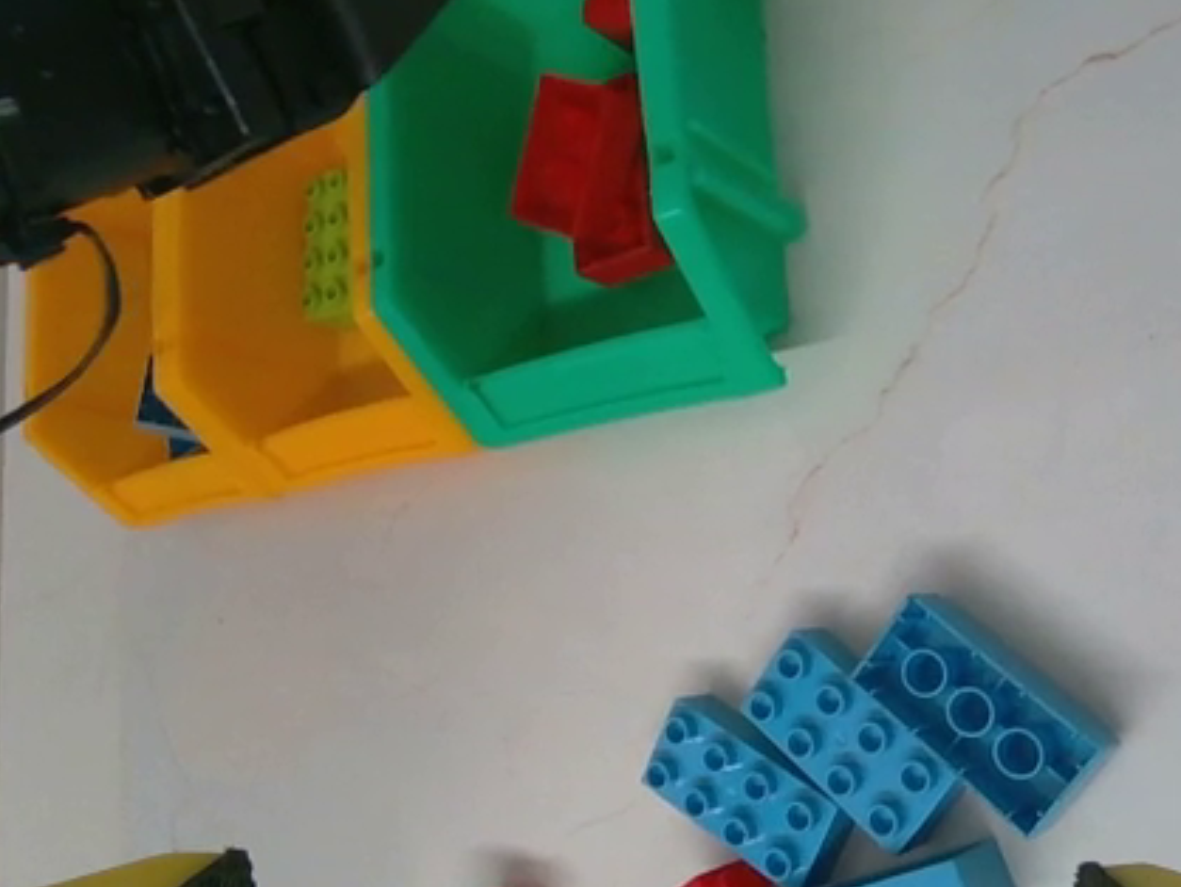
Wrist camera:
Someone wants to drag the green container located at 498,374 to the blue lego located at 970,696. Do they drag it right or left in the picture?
right
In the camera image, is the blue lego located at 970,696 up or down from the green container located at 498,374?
down
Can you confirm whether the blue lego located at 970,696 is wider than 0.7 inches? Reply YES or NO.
YES
